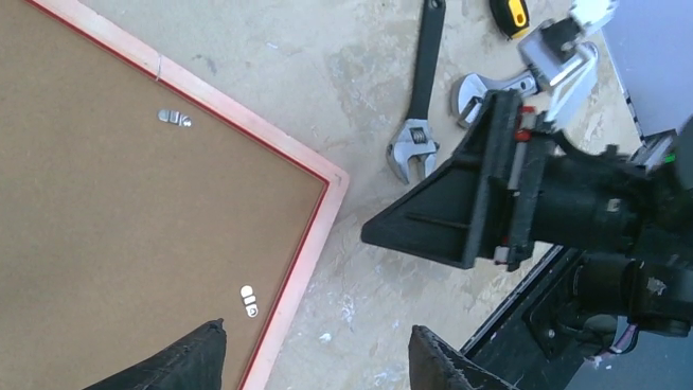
**Question:** Lateral offset, tool tip to the wrench @ (411, 145), in inches? Answer in a sentence.
**Answer:** To line the gripper up with the wrench @ (411, 145), it needs to move 2.8 inches right.

**Question:** What distance is the small metal clip from the robot's fingertips, in inches? Answer in a sentence.
**Answer:** Right now, the small metal clip is 9.3 inches from the gripper tips.

**Question:** How far ahead of the fingertips, in the direction they point, is the wrench @ (411, 145), in inches? Answer in a sentence.
**Answer:** The fingertips would draw level with the wrench @ (411, 145) after a forward move of 10.5 inches.

